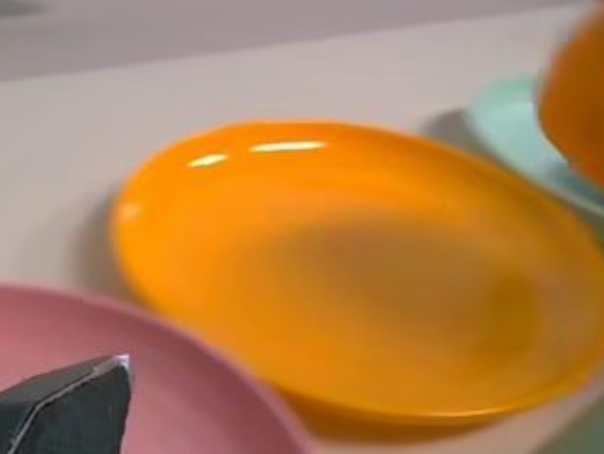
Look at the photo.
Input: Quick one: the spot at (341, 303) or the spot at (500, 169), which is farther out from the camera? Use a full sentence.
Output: Between the spot at (500, 169) and the spot at (341, 303), the object deeper in the scene is the spot at (500, 169).
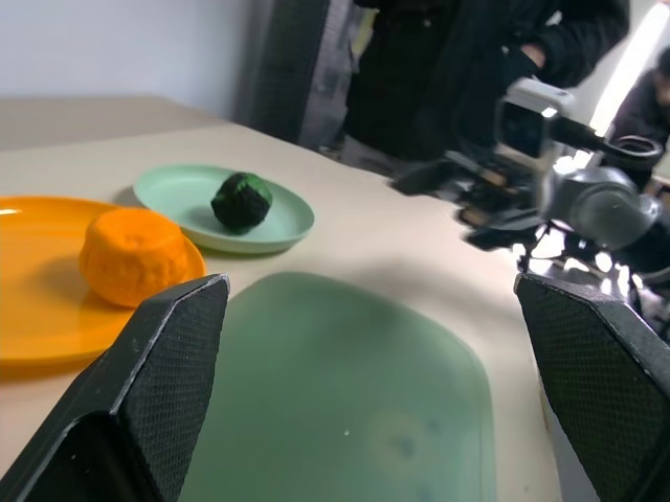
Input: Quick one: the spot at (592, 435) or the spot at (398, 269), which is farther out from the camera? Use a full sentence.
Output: Between the spot at (398, 269) and the spot at (592, 435), the object deeper in the scene is the spot at (398, 269).
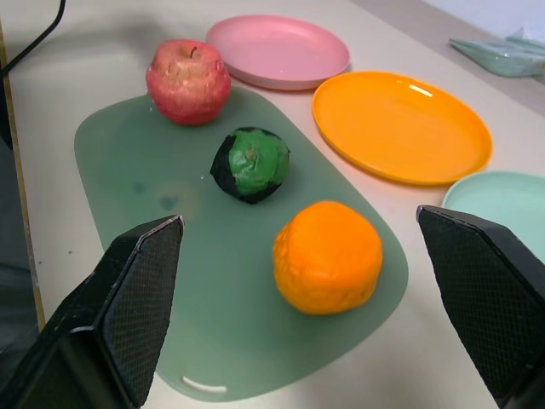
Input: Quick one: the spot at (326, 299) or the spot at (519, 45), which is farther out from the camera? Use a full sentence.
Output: Between the spot at (519, 45) and the spot at (326, 299), the object deeper in the scene is the spot at (519, 45).
